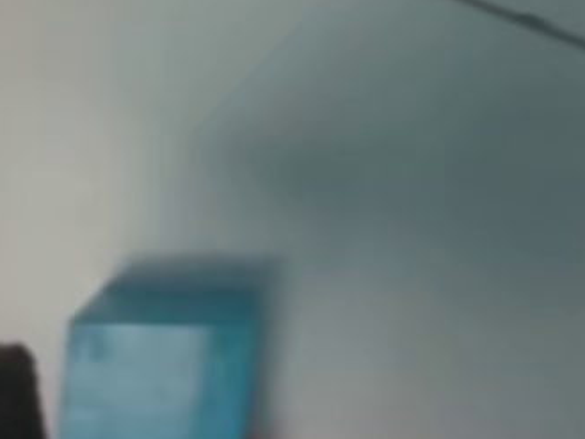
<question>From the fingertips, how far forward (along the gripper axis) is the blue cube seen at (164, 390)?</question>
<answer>Looks like 9.5 cm.</answer>
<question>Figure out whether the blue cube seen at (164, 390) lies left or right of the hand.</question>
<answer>Left, judging by the image.</answer>
